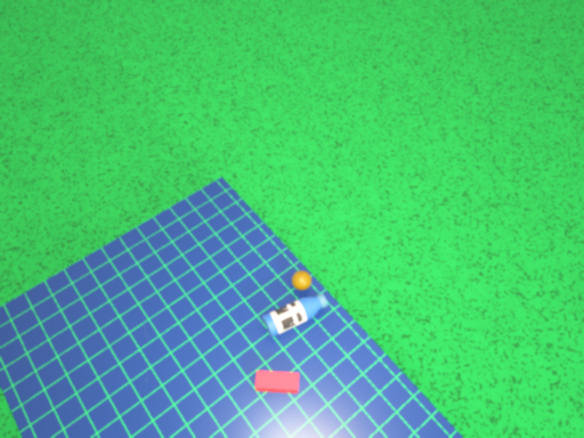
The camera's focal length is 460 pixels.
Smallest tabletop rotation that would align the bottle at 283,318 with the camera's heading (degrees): 64
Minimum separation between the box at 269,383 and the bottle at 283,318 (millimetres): 70
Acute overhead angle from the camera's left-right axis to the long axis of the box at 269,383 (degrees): 3
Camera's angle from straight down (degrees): 34
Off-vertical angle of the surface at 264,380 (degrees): 90
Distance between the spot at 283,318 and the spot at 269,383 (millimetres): 126
